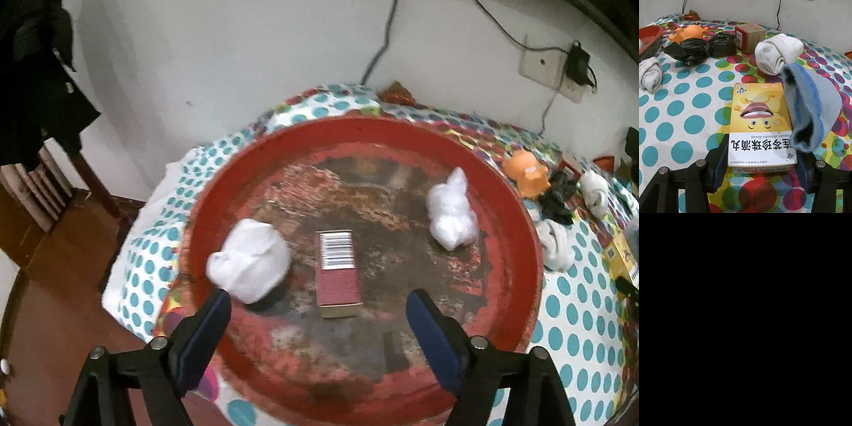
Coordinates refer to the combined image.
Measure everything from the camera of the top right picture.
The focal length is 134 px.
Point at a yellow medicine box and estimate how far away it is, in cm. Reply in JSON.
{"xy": [761, 123], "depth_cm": 10.7}
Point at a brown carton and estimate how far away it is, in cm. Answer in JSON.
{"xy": [750, 37], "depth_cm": 20.7}
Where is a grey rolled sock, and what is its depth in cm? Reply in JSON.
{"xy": [648, 73], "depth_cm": 14.0}
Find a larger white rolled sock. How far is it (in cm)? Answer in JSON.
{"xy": [778, 54], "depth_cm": 17.5}
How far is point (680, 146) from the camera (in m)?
0.113
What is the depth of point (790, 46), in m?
0.179
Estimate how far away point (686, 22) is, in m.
0.346
